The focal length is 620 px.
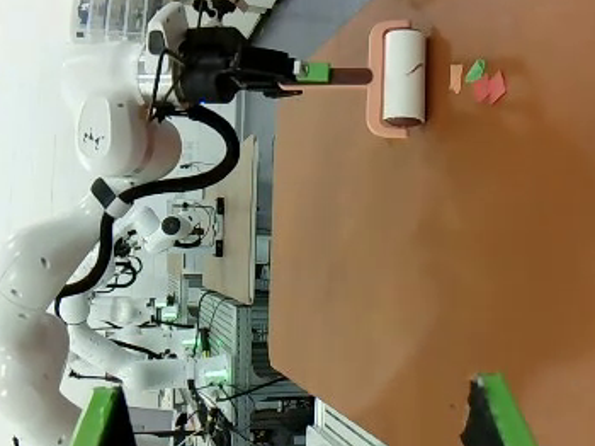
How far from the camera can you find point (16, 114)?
11.487 ft

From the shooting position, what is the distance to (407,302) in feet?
2.476

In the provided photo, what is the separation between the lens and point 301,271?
119.8 centimetres

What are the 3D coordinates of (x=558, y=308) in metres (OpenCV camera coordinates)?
(0.213, 0.069, 0.468)

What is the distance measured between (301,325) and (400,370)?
1.446 ft

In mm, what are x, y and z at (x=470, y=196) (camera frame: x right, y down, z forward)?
(176, -27, 611)

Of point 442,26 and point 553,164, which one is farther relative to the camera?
point 442,26

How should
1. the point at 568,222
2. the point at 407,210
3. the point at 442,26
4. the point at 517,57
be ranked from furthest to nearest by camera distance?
the point at 407,210
the point at 442,26
the point at 517,57
the point at 568,222

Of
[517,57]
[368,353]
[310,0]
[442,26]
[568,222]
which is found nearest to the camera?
[568,222]

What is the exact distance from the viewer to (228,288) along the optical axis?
2234mm

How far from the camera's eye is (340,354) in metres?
0.966

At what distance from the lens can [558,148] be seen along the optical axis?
1.564 ft

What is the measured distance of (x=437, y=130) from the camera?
0.688 m

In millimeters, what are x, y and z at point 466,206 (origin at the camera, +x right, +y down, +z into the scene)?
(174, -17, 620)

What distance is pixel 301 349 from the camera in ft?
3.833

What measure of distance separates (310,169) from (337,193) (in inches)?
6.18

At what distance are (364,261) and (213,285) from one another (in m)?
1.715

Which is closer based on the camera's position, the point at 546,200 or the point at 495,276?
the point at 546,200

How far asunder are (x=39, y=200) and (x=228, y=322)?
1.990 meters

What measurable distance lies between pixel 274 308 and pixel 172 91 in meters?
0.746

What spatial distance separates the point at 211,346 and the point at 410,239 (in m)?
1.935

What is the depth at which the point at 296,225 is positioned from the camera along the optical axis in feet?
4.079

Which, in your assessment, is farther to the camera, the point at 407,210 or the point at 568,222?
the point at 407,210
